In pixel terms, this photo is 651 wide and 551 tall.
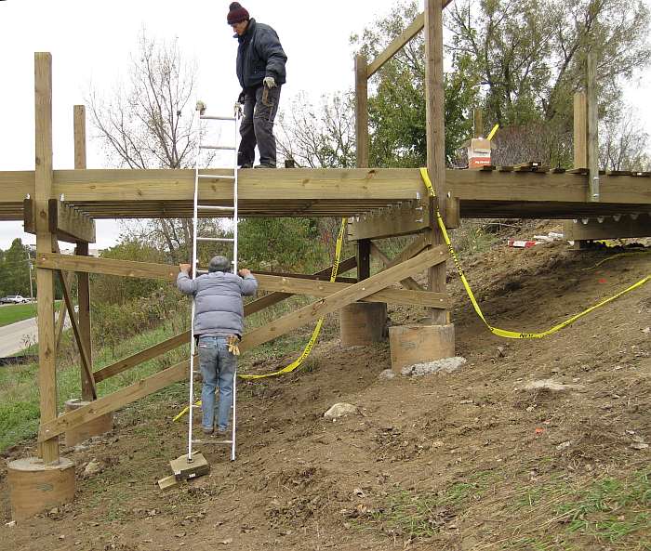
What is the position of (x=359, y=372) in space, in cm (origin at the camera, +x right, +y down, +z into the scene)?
(45, 128, 905)

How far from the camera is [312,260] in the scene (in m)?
18.9

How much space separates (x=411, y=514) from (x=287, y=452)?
2.00 metres

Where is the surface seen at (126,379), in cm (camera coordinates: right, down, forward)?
(-367, 191, 1256)

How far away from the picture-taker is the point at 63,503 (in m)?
6.50

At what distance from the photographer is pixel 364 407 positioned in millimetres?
6781

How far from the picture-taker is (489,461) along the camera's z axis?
4.87 metres

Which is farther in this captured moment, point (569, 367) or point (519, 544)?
point (569, 367)

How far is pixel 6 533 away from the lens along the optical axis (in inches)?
242

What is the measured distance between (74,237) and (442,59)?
15.5ft

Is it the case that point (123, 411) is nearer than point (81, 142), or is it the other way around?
point (81, 142)

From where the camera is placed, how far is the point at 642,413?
16.4 ft

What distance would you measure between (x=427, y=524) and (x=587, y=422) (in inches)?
62.6

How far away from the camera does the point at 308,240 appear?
1961 cm

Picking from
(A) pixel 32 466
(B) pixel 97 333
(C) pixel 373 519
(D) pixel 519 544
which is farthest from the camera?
(B) pixel 97 333

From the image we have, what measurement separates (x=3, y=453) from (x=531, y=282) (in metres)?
8.21

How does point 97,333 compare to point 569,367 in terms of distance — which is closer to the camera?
point 569,367

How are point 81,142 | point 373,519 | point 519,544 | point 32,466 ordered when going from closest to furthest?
point 519,544
point 373,519
point 32,466
point 81,142

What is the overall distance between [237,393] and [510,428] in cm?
540

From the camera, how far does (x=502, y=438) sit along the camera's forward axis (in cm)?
520

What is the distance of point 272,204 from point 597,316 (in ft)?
13.3

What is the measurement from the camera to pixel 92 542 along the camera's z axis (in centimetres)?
543

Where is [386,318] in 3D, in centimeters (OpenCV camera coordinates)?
(97, 68, 1087)
